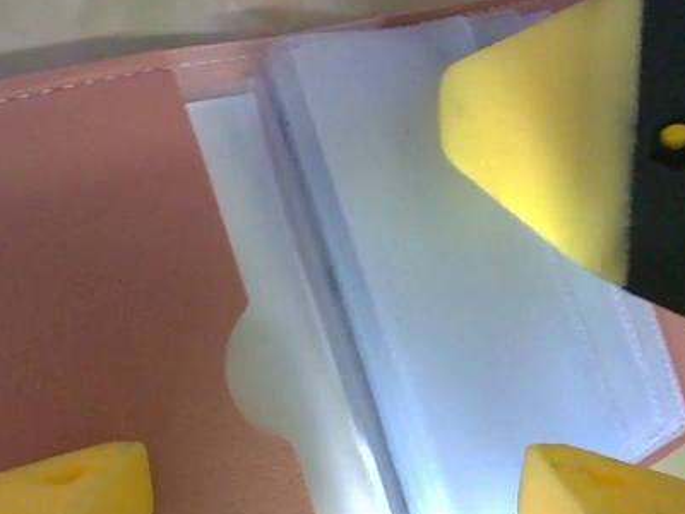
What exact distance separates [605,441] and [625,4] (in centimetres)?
9.4

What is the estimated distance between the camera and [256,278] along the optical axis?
0.115 meters

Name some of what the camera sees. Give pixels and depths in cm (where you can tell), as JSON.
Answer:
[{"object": "clear sleeves", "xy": [464, 362]}, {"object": "open card holder", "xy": [19, 259], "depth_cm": 9.3}]

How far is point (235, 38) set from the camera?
0.377 feet

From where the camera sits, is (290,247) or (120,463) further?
(290,247)

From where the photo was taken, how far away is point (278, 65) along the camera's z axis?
0.114 m

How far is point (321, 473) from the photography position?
117mm

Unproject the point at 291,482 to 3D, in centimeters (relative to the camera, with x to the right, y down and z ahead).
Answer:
(-0.8, 3.6, 10.9)

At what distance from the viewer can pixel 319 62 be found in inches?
4.54

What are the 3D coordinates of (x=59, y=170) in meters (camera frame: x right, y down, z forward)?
(-0.041, -0.013, 0.096)

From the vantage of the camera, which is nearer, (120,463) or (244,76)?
(120,463)

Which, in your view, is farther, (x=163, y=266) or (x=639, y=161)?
(x=163, y=266)

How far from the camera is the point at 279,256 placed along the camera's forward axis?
11.7 cm

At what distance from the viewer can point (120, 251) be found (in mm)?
99

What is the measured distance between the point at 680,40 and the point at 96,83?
7.8 cm

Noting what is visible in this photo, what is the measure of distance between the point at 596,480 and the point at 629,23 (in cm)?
5.1

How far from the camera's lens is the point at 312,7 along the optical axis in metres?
0.122

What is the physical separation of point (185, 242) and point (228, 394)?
0.080ft
